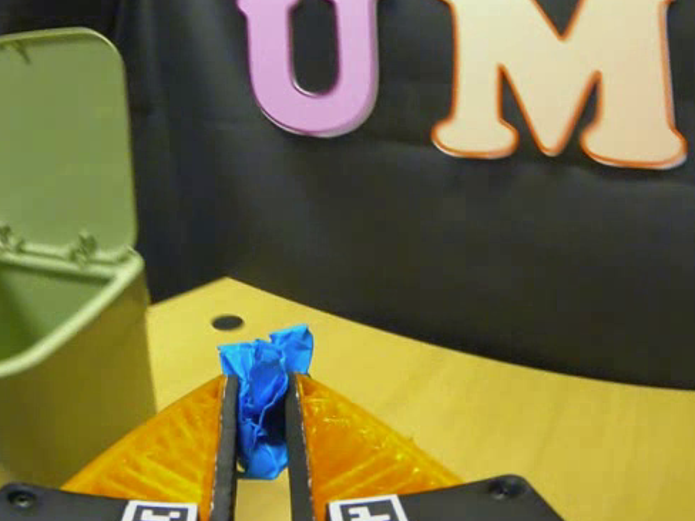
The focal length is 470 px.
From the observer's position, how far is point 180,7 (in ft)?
2.428

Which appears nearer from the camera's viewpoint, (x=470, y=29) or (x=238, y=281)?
(x=470, y=29)

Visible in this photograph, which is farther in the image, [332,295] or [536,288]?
[332,295]

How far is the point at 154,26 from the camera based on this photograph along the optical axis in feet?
2.585

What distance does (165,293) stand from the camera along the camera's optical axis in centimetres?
95.4

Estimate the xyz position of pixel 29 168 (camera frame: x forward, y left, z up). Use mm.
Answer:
(227, 187, 59)

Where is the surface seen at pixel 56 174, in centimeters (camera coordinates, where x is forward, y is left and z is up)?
(22.9, 16.6, 5.4)

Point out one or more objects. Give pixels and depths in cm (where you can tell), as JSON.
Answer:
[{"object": "blue crumpled paper", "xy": [261, 377]}, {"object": "pale green bin", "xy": [19, 363]}, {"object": "wooden desk", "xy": [560, 463], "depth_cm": 41.2}]

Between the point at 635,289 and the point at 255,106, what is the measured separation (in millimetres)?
650

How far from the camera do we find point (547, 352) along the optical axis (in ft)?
1.974

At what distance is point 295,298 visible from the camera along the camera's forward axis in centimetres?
79.4

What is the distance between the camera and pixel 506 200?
1.881 ft

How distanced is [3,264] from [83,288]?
66mm

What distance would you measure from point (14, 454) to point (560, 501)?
441mm

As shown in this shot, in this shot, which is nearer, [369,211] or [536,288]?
[536,288]

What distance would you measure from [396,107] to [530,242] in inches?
10.65

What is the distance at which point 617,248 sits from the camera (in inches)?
20.38

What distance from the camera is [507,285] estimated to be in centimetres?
60.6
